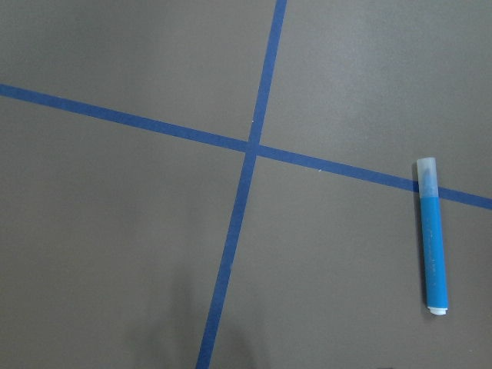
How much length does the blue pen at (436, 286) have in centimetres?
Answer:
~13.3 centimeters
